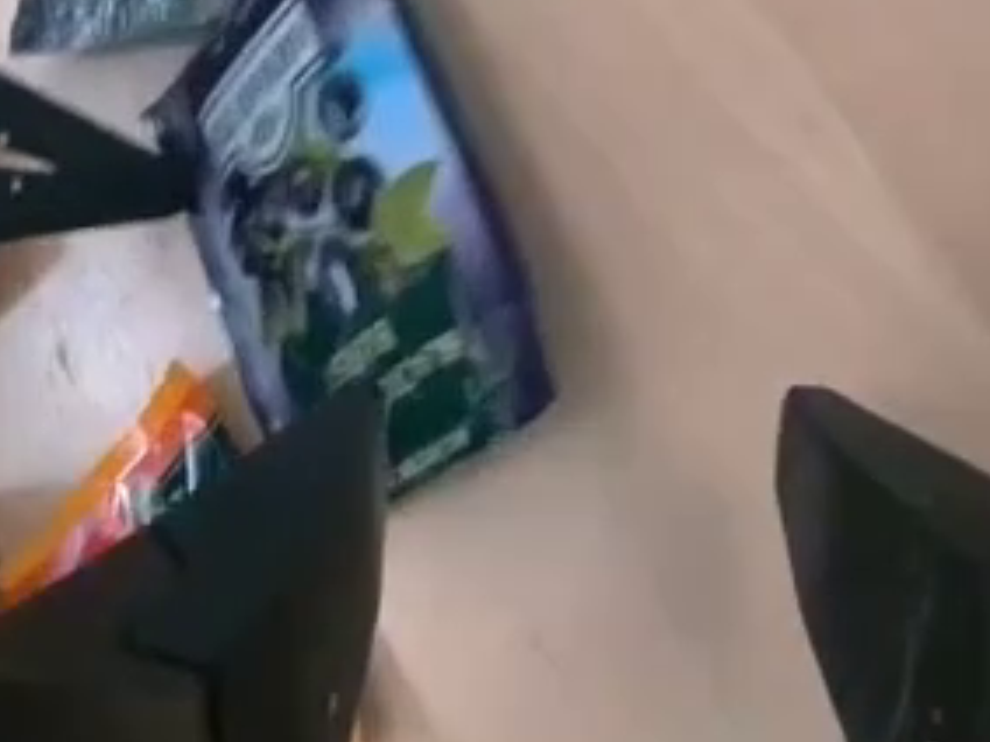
Compare the dark blackcurrant packet at pixel x=365, y=274 with the orange-red packet at pixel x=173, y=453: which one is closer to the camera?
A. the orange-red packet
B. the dark blackcurrant packet
B
The length of the dark blackcurrant packet at pixel x=365, y=274 is what?
A. 7.4 cm
B. 3.5 cm
C. 10.8 cm
D. 5.1 cm
A
What distance separates the dark blackcurrant packet at pixel x=365, y=274 from the orange-red packet at pixel x=173, y=453?
A. 8.2 cm
B. 5.2 cm
B
